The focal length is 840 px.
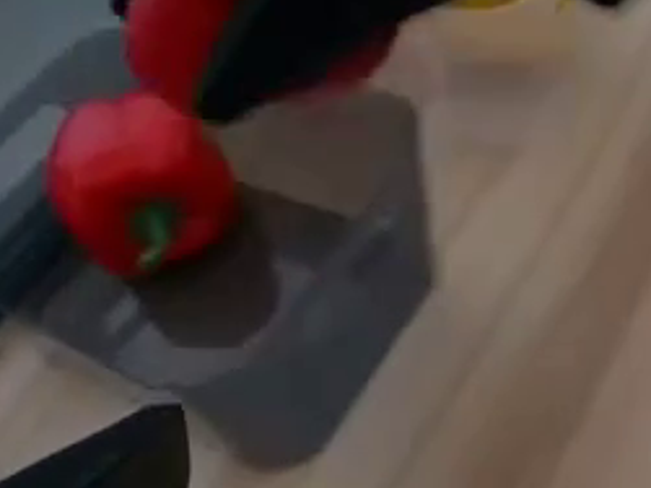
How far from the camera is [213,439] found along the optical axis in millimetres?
345

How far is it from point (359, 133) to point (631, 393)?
0.492 feet

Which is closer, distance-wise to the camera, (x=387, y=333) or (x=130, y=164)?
(x=387, y=333)

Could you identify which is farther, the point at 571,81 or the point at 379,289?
the point at 571,81

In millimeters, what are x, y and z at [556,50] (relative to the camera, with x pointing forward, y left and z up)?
(436, -121, 101)

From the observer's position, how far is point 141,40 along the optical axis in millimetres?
225

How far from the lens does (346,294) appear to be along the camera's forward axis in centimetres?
29.1

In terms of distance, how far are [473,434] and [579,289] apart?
0.077 metres

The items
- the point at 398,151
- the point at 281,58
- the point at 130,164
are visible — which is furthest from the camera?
the point at 130,164

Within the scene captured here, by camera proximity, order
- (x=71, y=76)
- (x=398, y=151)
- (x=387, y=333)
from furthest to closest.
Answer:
(x=71, y=76) → (x=387, y=333) → (x=398, y=151)

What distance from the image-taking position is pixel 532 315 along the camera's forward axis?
1.105 ft

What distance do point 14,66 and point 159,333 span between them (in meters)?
2.205

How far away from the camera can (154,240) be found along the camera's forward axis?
384mm

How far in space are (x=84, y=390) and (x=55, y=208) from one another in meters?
0.081

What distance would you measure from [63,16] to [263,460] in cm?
237.1

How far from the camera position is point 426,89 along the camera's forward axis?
446 mm

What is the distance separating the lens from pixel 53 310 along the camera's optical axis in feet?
1.376

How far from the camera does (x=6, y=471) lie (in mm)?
365

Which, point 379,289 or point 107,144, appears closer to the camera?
point 379,289

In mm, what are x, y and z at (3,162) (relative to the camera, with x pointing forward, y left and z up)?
(393, 141, 35)

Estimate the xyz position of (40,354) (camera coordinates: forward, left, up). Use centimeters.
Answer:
(40.4, 13.2, -5.2)

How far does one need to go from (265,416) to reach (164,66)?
130 millimetres

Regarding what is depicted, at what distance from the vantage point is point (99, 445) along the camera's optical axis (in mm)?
94
